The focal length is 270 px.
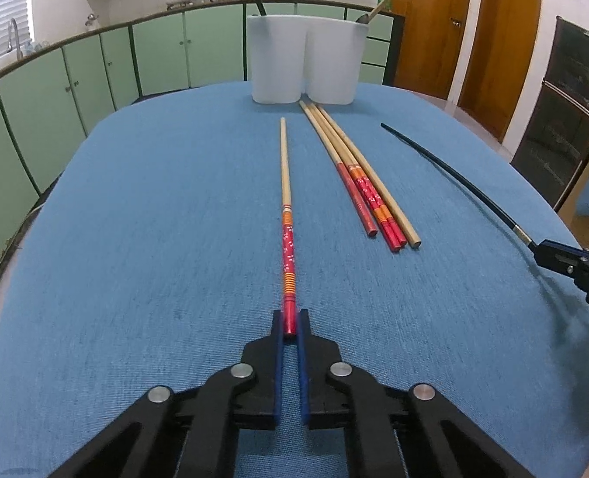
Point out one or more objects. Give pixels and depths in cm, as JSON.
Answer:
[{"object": "blue-covered table", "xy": [158, 236], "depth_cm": 15.7}, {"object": "red-patterned chopstick", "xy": [286, 197], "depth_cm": 18.3}, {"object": "white holder", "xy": [310, 61], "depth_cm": 28.5}]

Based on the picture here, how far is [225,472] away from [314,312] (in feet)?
0.303

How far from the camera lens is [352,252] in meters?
0.157

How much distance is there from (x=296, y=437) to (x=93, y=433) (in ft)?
0.316

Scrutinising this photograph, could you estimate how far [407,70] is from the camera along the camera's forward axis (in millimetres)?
2168

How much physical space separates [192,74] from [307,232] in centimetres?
221.1

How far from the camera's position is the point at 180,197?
182mm

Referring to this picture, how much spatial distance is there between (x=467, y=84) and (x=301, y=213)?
3.073 m

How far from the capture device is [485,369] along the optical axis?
0.347 feet

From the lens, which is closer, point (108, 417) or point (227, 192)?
point (108, 417)

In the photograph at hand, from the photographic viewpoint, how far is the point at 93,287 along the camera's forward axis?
0.417 ft

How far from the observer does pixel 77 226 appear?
6.27 inches

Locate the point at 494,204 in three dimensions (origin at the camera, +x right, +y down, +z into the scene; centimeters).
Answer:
(17.7, -3.2, 18.8)

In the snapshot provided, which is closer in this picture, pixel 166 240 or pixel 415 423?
pixel 415 423

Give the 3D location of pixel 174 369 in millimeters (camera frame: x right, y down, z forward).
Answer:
(-55, 60, 104)

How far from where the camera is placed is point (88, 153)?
237 millimetres

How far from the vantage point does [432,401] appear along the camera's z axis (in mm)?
60

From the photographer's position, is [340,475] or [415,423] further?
[340,475]
